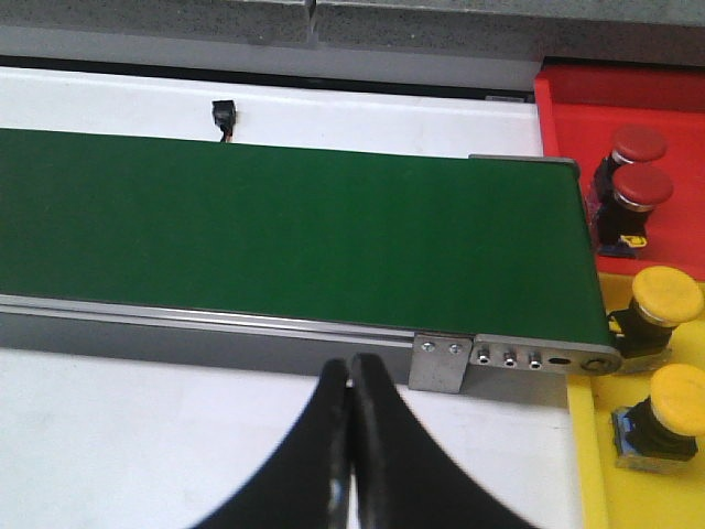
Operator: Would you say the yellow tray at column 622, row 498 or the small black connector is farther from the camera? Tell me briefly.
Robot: The small black connector, it's more distant.
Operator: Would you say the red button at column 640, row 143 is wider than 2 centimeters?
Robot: yes
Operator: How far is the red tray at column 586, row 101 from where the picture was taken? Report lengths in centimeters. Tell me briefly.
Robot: Somewhere near 53.4 centimeters.
